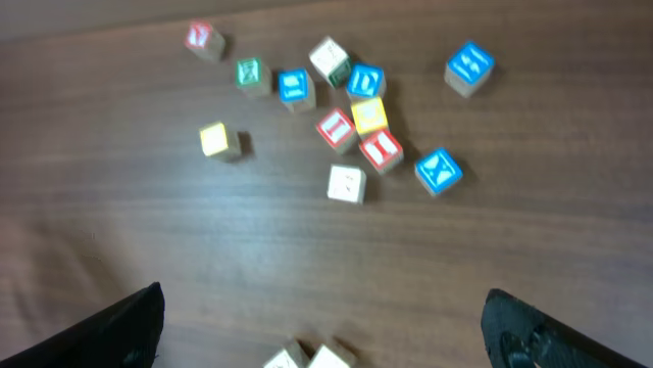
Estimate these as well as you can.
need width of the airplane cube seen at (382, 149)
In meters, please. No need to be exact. roughly 0.03 meters
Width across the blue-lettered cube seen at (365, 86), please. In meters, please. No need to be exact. 0.04 meters, roughly.
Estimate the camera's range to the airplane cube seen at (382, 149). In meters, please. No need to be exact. I'd say 0.31 meters.
